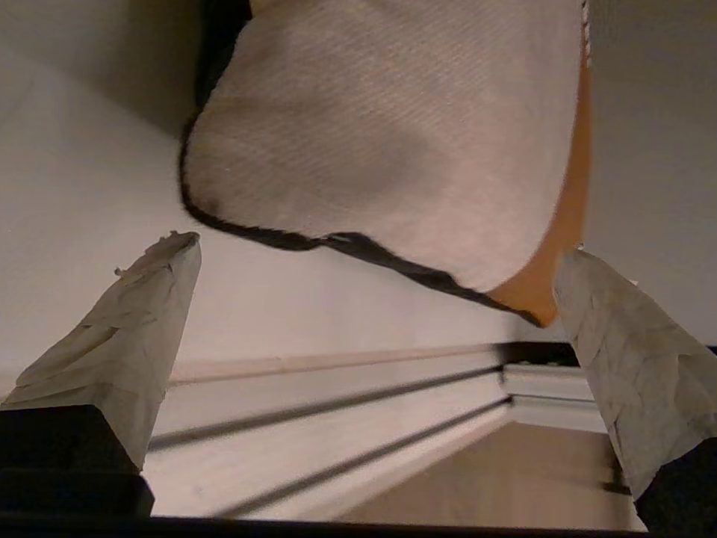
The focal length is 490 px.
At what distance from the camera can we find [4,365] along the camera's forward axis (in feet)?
0.507

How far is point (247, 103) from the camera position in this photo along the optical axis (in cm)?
14.3

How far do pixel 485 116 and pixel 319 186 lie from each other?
0.088 meters

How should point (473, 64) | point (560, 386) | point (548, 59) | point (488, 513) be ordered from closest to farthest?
point (473, 64)
point (548, 59)
point (560, 386)
point (488, 513)

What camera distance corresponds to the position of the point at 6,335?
0.154 metres

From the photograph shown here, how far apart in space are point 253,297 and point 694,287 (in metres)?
0.496

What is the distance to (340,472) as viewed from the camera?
1.065ft

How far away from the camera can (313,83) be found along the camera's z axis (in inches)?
5.77

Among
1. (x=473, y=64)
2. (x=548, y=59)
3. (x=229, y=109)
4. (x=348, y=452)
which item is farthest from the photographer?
(x=348, y=452)

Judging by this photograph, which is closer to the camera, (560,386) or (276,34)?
(276,34)

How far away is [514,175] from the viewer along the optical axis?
9.30 inches

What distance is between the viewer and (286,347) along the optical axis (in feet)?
0.895

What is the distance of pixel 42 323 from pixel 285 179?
101mm

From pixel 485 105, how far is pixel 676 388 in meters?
0.138

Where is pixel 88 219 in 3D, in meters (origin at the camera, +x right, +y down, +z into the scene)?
(-0.099, -0.018, 0.173)

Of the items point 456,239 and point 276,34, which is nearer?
point 276,34

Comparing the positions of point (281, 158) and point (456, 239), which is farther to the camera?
point (456, 239)

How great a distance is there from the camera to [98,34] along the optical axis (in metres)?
0.168

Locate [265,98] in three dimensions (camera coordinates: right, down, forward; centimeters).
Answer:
(-2.8, -5.1, 14.3)

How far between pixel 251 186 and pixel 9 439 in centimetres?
8.8

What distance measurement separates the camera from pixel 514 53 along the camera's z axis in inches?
8.17

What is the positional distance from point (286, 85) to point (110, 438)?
4.24 inches

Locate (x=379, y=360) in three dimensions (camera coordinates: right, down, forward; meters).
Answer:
(0.015, 0.069, 0.365)
